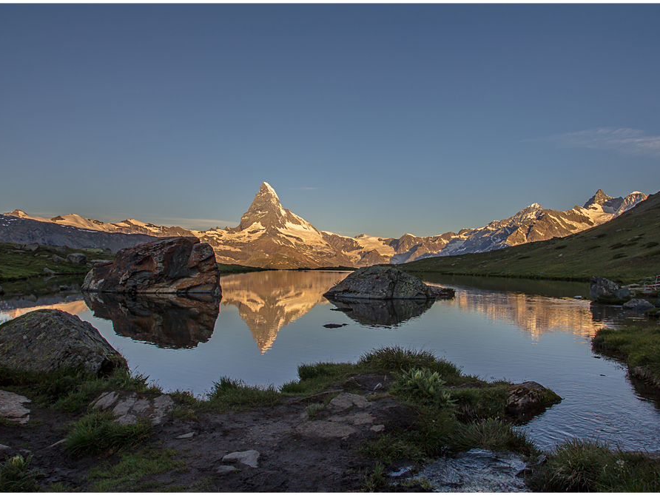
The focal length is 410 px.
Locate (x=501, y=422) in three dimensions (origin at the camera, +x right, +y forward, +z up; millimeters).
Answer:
(5411, 12999, -5548)

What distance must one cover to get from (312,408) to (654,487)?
922cm

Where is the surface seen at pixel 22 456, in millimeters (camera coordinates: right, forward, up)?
(-8243, 10929, -5618)

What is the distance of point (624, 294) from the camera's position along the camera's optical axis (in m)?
51.3

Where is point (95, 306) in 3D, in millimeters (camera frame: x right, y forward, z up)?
(-28226, 49195, -7152)

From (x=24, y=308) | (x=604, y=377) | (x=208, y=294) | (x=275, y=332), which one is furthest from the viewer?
(x=208, y=294)

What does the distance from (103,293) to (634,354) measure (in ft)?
235

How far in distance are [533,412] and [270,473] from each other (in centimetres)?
1073

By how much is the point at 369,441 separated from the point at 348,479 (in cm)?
188

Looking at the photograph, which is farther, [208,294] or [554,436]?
[208,294]

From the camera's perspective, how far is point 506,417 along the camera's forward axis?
15.1 meters

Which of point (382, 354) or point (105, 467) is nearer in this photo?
point (105, 467)

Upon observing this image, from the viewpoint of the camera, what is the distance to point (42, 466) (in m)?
10.6

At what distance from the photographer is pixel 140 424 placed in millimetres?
12299

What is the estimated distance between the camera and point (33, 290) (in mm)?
63904

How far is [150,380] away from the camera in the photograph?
1943 cm

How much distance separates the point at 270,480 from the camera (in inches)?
384

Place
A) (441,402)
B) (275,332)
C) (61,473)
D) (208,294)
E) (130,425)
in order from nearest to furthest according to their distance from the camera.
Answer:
(61,473), (130,425), (441,402), (275,332), (208,294)

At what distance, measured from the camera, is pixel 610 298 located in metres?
50.5

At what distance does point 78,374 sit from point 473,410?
15270 millimetres

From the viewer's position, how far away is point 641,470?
9748 millimetres

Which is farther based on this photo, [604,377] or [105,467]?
[604,377]

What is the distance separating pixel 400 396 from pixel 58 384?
12863 mm
